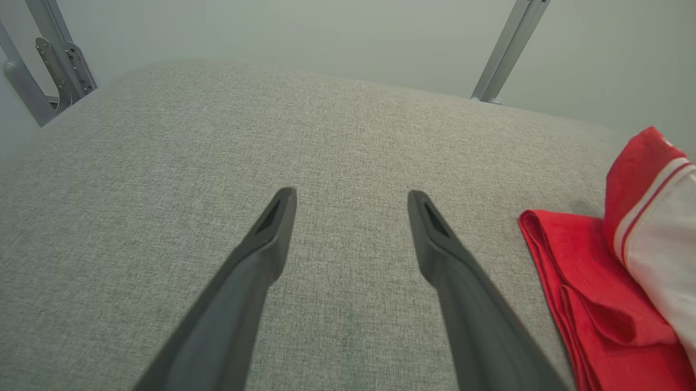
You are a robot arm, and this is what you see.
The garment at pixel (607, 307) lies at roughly 16.8 cm from the camera.
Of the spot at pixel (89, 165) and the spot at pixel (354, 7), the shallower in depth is the spot at pixel (89, 165).
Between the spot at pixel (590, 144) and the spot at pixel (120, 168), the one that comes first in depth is the spot at pixel (120, 168).
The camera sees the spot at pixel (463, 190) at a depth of 22.9 cm.
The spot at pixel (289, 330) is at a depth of 14.4 cm.
